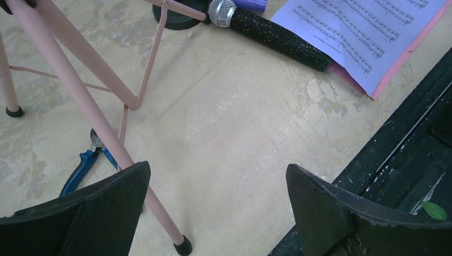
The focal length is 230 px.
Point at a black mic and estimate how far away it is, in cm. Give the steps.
Pixel: (228, 16)
Endpoints: (265, 44), (274, 23)
Size in the image = √((274 − 265)² + (44 − 23)²) = 23 px
Real size ≈ 3.9 cm
Distance from the camera = focal length × real size / size in the image = 230 × 3.9 / 23 = 39.0 cm
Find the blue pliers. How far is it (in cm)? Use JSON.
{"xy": [88, 157], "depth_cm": 34.1}
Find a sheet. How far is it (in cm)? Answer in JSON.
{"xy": [363, 31], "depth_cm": 41.2}
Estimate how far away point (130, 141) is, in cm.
36.8
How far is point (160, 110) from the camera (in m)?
0.385
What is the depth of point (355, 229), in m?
0.068
